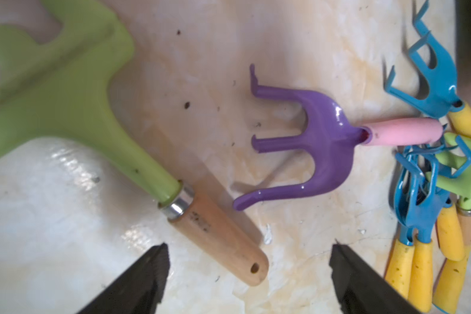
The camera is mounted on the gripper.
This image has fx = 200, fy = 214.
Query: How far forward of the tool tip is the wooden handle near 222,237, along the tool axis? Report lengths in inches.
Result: 0.7in
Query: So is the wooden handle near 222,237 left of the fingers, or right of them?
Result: left
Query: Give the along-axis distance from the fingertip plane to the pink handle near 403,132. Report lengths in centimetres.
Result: 9.9cm
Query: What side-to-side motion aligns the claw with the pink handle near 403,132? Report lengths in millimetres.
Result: right by 136mm
